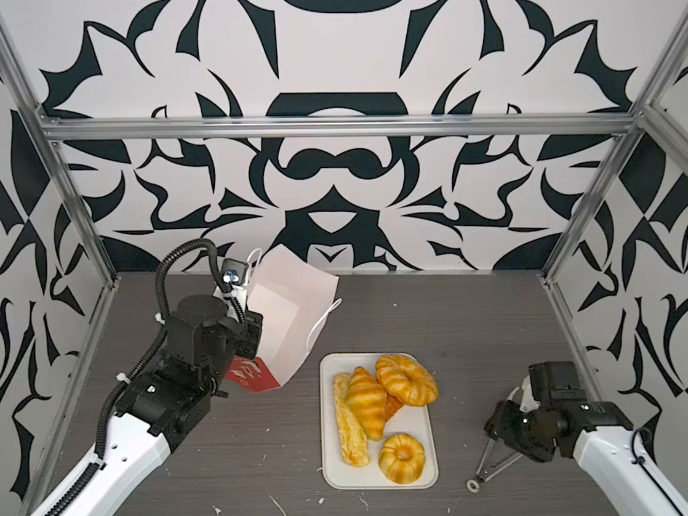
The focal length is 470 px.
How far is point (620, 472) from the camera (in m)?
0.514
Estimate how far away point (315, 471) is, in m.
0.896
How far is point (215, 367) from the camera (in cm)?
57.6
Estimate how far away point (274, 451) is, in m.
0.925
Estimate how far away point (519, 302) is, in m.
1.199
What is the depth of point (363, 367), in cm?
97.3
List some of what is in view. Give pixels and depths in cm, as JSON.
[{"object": "long yellow fake bread", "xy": [354, 451], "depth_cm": 88.8}, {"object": "round fluted yellow bun", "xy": [402, 457], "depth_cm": 89.3}, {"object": "aluminium cage frame", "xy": [60, 417], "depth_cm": 102.9}]
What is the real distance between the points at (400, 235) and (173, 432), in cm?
84.3
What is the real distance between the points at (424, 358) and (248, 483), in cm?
47.2
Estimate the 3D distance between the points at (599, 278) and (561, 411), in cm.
61.2
